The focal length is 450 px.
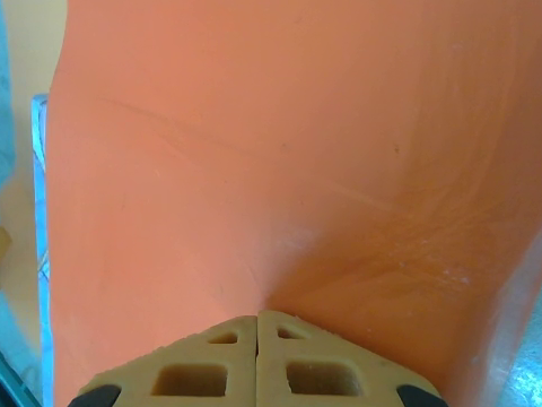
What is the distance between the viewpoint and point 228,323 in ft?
0.28

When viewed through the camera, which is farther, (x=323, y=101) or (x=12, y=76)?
(x=12, y=76)

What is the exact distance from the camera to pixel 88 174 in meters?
0.13

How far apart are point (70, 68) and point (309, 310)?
0.10 metres

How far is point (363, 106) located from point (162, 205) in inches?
2.32

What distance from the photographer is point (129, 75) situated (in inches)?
4.48

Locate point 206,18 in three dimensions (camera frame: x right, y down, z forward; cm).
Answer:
(-1.4, -4.1, 9.6)

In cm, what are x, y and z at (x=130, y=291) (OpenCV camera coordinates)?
(-4.1, 2.5, 13.0)

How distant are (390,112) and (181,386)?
0.06 meters

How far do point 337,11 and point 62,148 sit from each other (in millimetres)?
99

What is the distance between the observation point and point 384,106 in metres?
0.08

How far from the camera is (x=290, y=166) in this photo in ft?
0.29

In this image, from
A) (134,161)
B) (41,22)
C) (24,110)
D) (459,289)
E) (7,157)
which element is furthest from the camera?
(7,157)

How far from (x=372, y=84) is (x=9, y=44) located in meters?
0.33

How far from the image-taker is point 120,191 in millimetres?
124

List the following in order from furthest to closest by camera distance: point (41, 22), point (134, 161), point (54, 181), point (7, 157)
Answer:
point (7, 157), point (41, 22), point (54, 181), point (134, 161)

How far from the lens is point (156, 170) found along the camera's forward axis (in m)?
0.11

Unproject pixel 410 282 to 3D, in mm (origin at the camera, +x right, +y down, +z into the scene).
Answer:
(24, 13, 79)

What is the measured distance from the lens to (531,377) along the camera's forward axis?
13.1 centimetres

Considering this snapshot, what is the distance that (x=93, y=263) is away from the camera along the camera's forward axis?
14.0cm

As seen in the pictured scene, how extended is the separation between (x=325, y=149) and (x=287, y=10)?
2.8 centimetres

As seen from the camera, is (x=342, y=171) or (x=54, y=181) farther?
(x=54, y=181)

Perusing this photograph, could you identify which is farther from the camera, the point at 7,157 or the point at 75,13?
the point at 7,157
